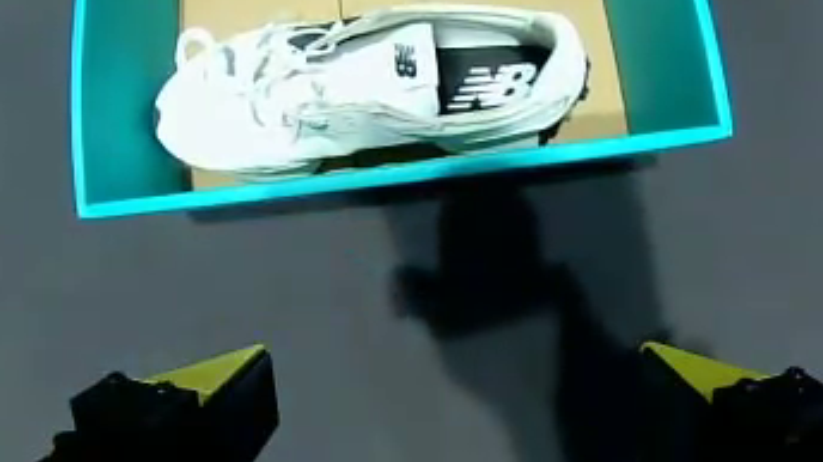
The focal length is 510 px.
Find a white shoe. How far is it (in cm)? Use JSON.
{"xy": [360, 89], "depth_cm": 27.5}
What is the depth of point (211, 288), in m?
0.369
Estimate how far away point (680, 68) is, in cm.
28.1
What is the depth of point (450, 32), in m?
0.312
